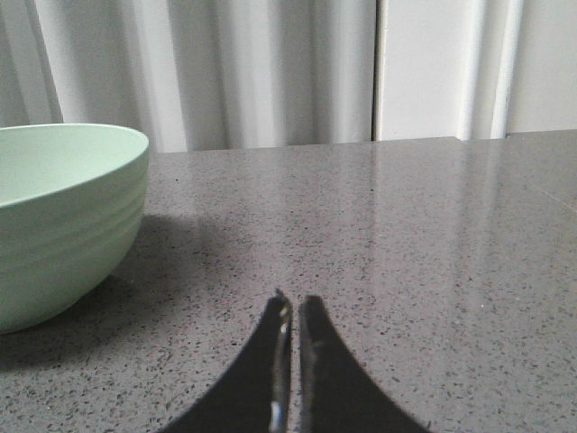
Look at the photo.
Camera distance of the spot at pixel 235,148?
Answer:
68.2 centimetres from the camera.
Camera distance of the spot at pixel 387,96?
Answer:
62.0 centimetres from the camera.
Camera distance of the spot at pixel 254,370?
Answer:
8.0 centimetres from the camera.
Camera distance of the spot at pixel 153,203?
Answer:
45.7 centimetres from the camera.
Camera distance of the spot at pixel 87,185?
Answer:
22.2 centimetres from the camera.
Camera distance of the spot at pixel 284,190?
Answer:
47.5 centimetres from the camera.
